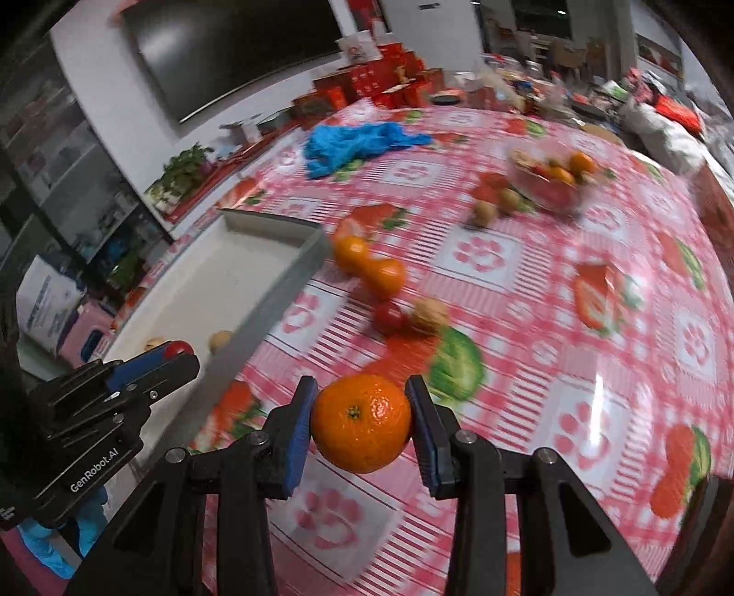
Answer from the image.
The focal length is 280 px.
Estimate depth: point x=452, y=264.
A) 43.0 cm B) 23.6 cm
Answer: B
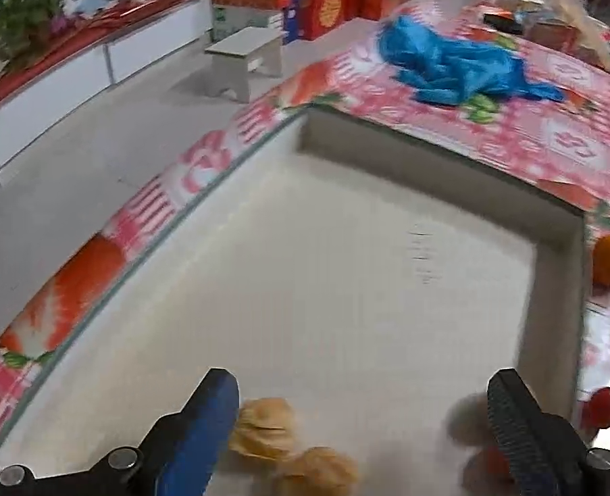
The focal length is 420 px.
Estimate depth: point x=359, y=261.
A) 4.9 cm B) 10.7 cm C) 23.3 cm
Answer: C
